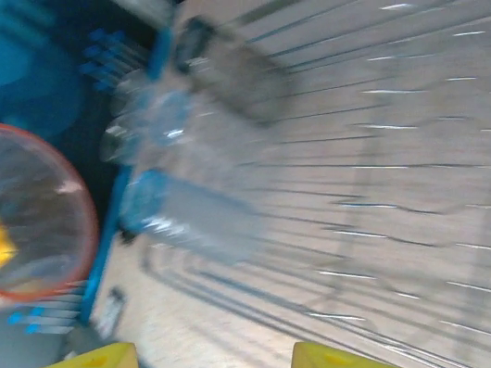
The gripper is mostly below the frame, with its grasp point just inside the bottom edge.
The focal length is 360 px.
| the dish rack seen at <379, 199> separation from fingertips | 32 cm |
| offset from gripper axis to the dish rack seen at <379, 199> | right: 17 cm and down: 6 cm |
